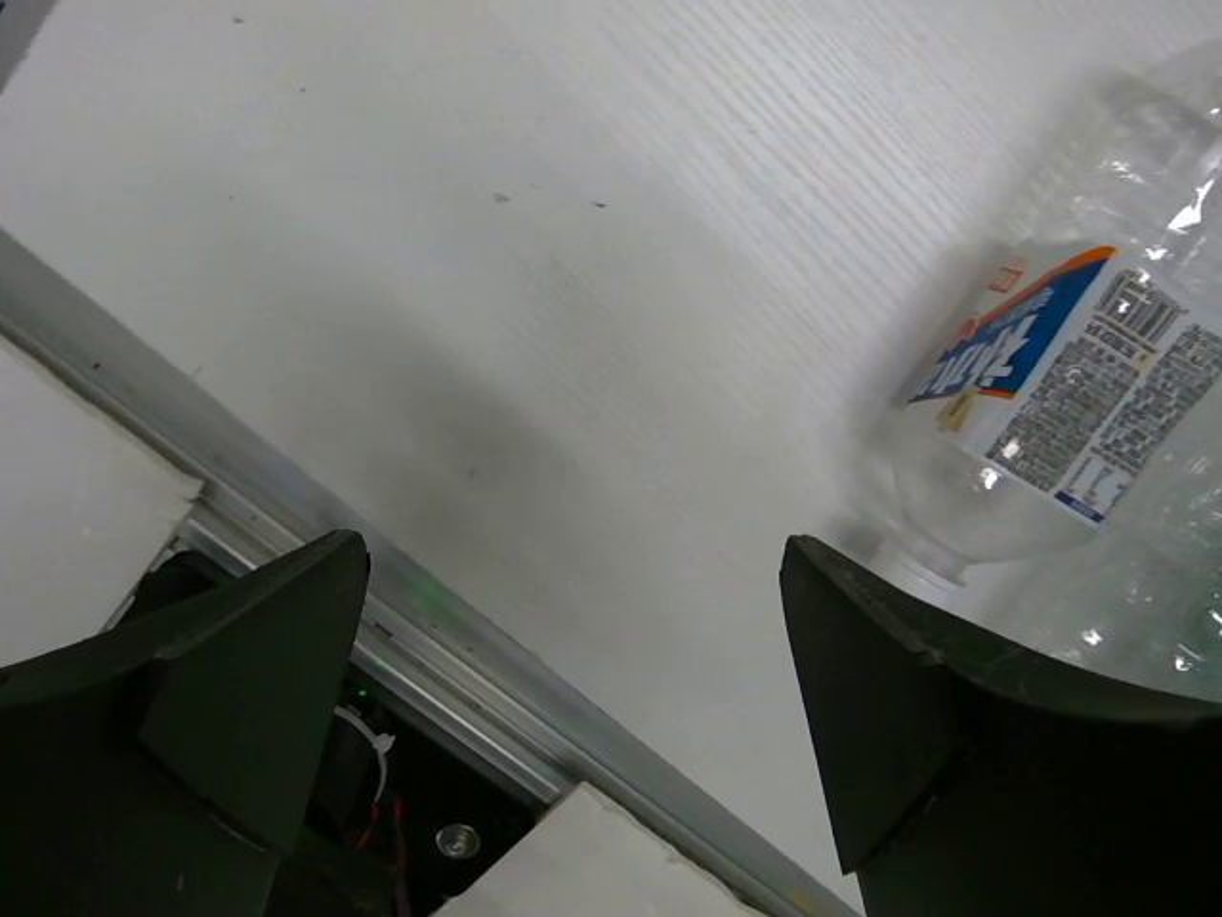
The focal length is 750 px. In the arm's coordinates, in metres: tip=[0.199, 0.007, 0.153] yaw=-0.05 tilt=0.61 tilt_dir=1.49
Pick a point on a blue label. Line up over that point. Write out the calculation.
Blue label: at (995, 352)
Where the gripper would land: (576, 404)
Gap right in the picture ≈ 0.134 m
Gap up in the picture ≈ 0.027 m
Picture right, in the arm's axes = (cos(yaw), sin(yaw)) = (cos(-0.05), sin(-0.05)) = (0.999, -0.050)
Picture up, in the arm's axes = (-sin(yaw), cos(yaw)) = (0.050, 0.999)
Move = gap right · picture right + gap up · picture up = 0.134 · (0.999, -0.050) + 0.027 · (0.050, 0.999) = (0.135, 0.020) m
Target = tip + move = (0.199, 0.007) + (0.135, 0.020) = (0.334, 0.027) m
Length of the move = √(0.135² + 0.020²) = 0.136 m
Already lined up (within 0.02 m)? 0.136 ≥ 0.02, so no
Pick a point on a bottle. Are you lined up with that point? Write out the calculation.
Bottle: at (1083, 354)
Where the gripper would land: (576, 404)
Gap right in the picture ≈ 0.151 m
Gap up in the picture ≈ 0.029 m
Picture right, in the arm's axes = (cos(yaw), sin(yaw)) = (cos(-0.05), sin(-0.05)) = (0.999, -0.050)
Picture up, in the arm's axes = (-sin(yaw), cos(yaw)) = (0.050, 0.999)
Move = gap right · picture right + gap up · picture up = 0.151 · (0.999, -0.050) + 0.029 · (0.050, 0.999) = (0.152, 0.021) m
Target = tip + move = (0.199, 0.007) + (0.152, 0.021) = (0.351, 0.028) m
Length of the move = √(0.152² + 0.021²) = 0.153 m
Lined up (within 0.02 m)? 0.153 ≥ 0.02, so no
